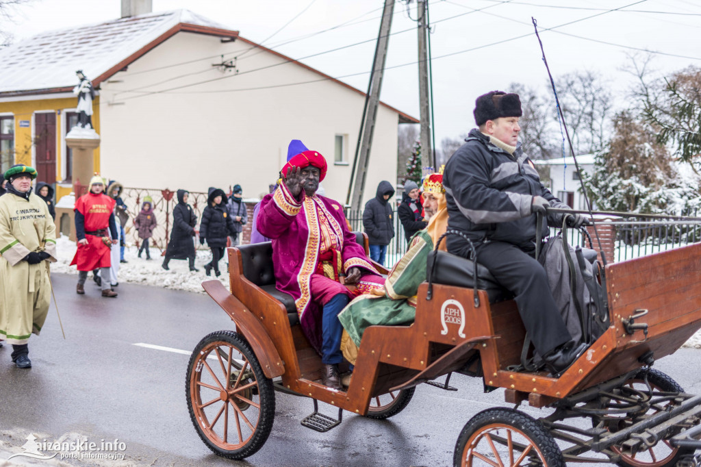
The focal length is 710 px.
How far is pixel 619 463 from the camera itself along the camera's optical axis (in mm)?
4023

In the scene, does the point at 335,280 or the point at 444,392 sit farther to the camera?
the point at 444,392

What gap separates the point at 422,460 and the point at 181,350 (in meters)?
3.84

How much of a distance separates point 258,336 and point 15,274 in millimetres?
3648

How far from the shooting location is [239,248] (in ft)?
16.2

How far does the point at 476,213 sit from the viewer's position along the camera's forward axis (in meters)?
3.60

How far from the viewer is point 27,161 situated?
80.4 feet

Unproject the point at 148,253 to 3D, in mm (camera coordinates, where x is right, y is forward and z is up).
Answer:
(-4705, 16531, -455)

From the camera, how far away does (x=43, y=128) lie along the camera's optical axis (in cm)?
2405

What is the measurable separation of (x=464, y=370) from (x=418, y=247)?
73cm

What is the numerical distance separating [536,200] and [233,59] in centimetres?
2376

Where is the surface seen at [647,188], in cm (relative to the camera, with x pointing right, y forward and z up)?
(826, 1967, 125)

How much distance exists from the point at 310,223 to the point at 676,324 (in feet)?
8.02

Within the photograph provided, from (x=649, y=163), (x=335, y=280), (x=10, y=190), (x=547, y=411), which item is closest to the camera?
(x=335, y=280)

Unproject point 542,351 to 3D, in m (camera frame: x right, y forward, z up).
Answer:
(0.92, 3.40, -0.57)

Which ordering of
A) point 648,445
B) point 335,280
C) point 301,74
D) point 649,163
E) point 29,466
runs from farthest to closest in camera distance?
point 301,74 > point 649,163 > point 335,280 > point 29,466 > point 648,445

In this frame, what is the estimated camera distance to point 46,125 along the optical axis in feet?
78.5

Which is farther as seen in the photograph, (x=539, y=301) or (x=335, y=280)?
(x=335, y=280)

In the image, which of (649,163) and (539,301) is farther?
(649,163)

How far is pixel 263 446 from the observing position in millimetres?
4949

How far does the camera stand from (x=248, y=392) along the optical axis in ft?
15.6

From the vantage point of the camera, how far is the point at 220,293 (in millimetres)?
4914

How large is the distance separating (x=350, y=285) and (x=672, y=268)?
7.12 ft
